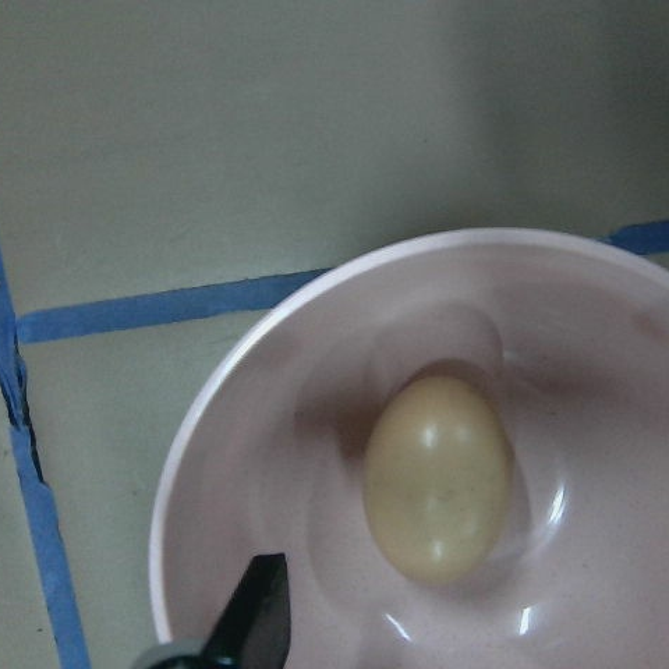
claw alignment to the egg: left by 1.0cm, up by 2.5cm
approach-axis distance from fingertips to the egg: 1.5cm
